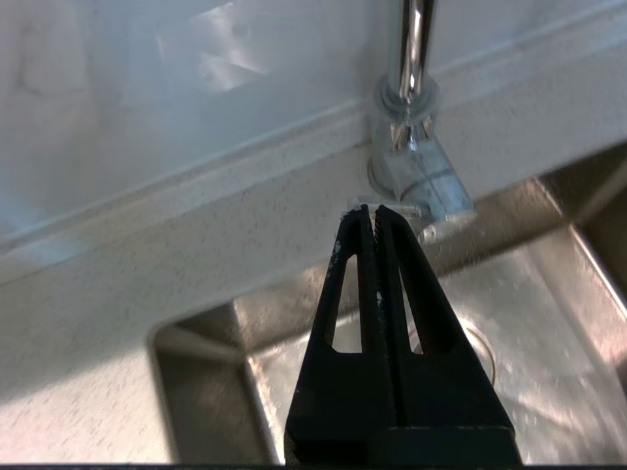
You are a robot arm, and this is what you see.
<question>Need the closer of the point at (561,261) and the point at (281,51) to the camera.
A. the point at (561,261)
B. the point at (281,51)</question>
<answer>B</answer>
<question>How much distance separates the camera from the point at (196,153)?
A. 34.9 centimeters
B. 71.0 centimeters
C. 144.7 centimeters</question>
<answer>A</answer>
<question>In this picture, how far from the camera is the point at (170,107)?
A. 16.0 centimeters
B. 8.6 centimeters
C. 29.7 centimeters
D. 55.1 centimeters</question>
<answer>C</answer>
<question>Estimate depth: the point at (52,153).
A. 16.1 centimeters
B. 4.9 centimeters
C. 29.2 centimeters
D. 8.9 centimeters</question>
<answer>C</answer>
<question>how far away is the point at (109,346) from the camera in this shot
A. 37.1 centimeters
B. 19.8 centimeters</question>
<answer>A</answer>
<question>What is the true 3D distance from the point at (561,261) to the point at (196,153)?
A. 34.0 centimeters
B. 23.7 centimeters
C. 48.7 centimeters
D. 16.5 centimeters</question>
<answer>C</answer>
